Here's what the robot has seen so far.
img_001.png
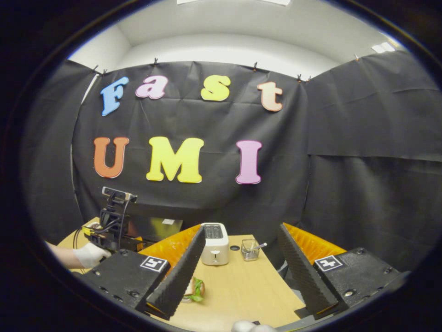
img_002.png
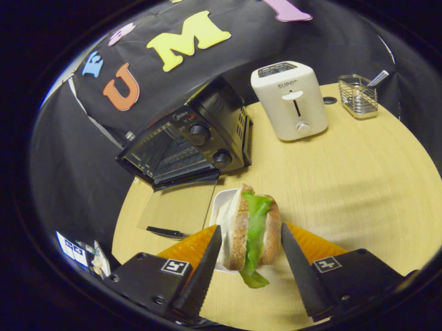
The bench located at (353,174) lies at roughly 0.162 m from the camera.
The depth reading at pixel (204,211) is 0.299 m.
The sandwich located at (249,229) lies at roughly 0.117 m from the camera.
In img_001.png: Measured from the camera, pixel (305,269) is 0.059 m away.
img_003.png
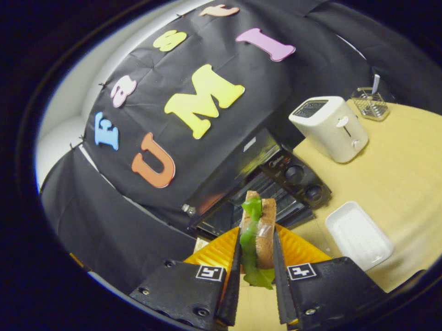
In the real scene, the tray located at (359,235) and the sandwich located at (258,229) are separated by 0.218 m, point to point.
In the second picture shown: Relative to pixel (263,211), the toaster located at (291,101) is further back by 0.074 m.
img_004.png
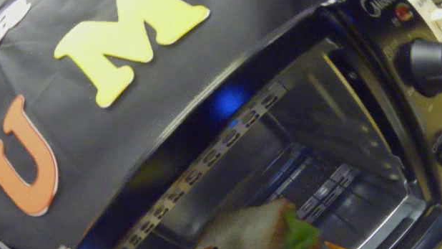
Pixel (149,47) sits 0.491 m from the camera.
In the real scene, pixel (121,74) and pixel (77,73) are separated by 0.129 m, point to point.
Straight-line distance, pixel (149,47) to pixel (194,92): 0.168 m.
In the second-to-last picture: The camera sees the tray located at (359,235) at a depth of 0.144 m.
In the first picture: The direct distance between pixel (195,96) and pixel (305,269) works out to 1.023 m.
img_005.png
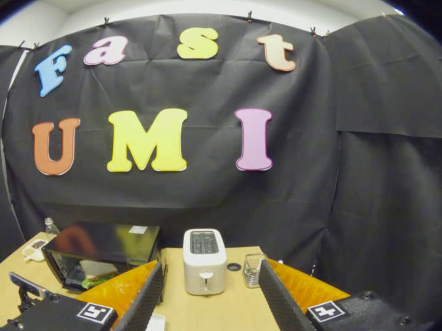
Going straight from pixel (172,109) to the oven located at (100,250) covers 0.649 m.
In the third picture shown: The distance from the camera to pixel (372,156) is 0.204 m.
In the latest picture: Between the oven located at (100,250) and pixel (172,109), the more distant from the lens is pixel (172,109).
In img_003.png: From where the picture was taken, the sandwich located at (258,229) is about 0.113 m away.
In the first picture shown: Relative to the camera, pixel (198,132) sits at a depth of 0.868 m.
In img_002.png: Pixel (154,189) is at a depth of 0.428 m.
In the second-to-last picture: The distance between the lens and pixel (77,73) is 0.480 m.
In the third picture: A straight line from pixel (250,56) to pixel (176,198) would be 0.958 m long.
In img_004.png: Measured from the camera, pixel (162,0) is 0.487 m away.
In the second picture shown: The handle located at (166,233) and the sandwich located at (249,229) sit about 0.219 m from each other.
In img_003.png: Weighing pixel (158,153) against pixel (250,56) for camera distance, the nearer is pixel (250,56).
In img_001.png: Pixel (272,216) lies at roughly 0.880 m from the camera.
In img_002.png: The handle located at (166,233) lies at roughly 0.261 m from the camera.
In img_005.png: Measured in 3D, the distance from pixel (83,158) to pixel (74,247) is 0.495 m.
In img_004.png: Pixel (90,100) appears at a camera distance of 0.481 m.
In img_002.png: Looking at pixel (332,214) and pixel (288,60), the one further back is pixel (288,60).
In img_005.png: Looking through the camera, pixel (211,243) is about 0.528 m away.
